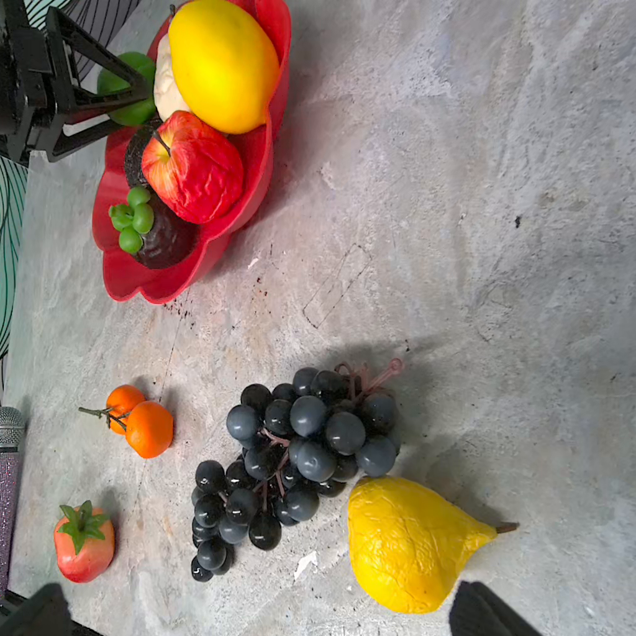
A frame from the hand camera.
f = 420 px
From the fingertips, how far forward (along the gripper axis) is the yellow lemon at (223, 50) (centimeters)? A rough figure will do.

27 cm

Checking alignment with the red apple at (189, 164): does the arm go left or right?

Left

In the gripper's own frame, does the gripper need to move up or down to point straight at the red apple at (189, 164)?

Up

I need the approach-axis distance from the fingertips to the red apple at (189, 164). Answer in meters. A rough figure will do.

0.27 m

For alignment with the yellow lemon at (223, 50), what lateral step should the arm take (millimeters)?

Left: 20 mm

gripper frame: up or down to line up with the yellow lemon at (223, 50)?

Up

